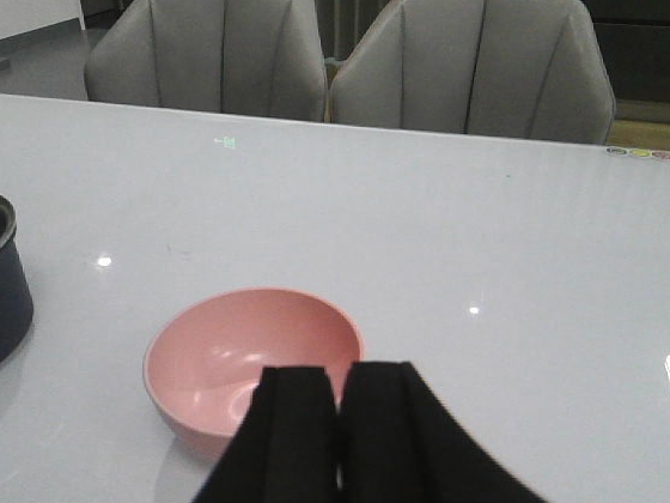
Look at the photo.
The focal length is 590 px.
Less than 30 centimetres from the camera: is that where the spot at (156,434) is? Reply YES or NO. NO
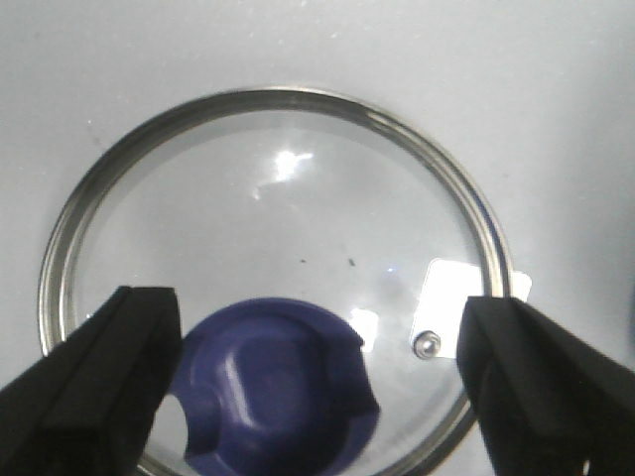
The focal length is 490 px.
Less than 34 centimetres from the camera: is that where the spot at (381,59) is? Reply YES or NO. YES
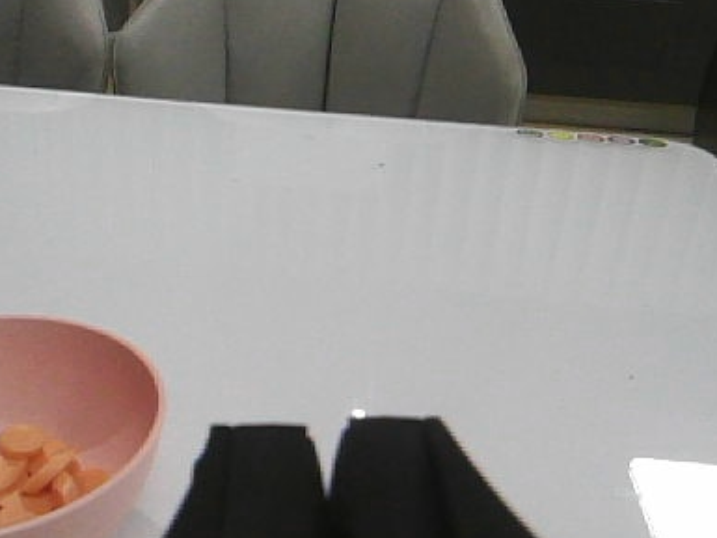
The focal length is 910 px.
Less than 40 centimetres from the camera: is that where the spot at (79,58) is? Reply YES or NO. NO
